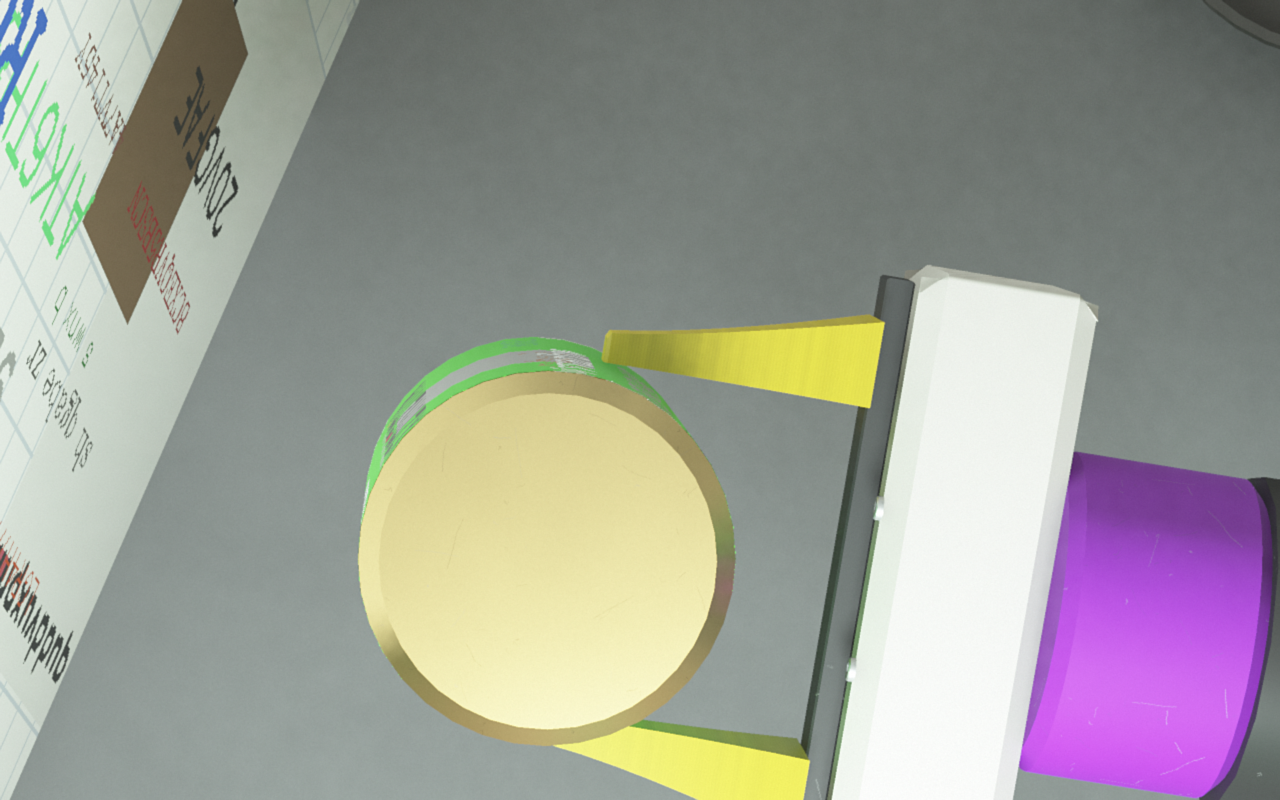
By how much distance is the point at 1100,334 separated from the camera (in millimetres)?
1060

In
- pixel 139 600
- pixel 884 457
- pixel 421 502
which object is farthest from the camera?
pixel 139 600

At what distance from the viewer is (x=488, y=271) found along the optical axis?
1.07 metres

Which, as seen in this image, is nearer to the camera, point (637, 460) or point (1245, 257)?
point (637, 460)

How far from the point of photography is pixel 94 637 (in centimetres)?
104.0

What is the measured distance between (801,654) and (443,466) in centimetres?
27.9

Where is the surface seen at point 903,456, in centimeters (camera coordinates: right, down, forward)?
(5.4, 1.2, 81.8)

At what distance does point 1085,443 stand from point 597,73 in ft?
0.55

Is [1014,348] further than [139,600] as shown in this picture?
No

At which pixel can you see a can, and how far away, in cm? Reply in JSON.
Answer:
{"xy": [543, 544], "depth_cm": 77.6}

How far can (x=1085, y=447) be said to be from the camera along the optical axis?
105.1 cm

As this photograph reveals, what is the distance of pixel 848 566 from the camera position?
0.83 metres

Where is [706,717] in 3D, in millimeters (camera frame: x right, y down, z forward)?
(17, 82, 1031)

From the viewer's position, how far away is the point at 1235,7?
1070 millimetres

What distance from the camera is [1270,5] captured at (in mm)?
1079

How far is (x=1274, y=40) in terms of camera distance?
105.2cm

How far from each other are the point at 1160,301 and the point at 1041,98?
6.6 cm
